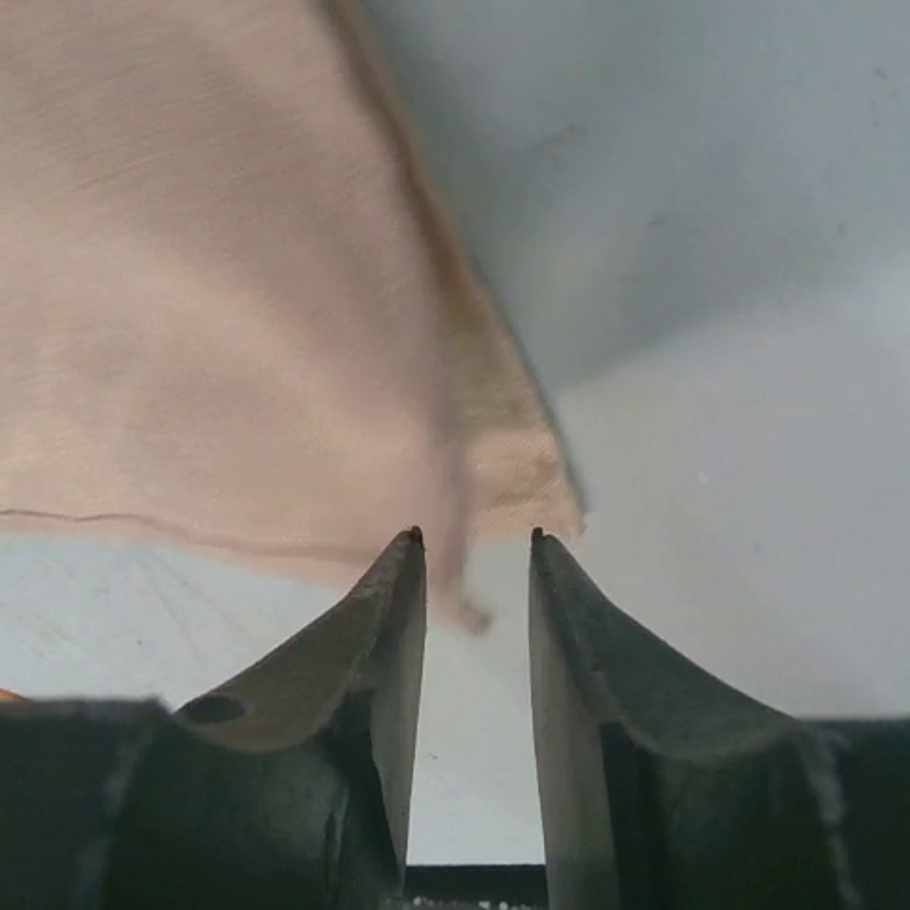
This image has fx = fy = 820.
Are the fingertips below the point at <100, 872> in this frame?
No.
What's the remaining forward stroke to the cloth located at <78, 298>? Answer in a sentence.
Depth-wise, along the approach, the cloth located at <78, 298> lies in front of the fingers by 7.8 centimetres.
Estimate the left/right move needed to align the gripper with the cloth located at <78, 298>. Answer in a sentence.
I need to move sideways to line up with the cloth located at <78, 298>, and the move is 10.0 centimetres to the left.
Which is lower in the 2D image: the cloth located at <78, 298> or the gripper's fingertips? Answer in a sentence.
The gripper's fingertips are lower in the 2D image.
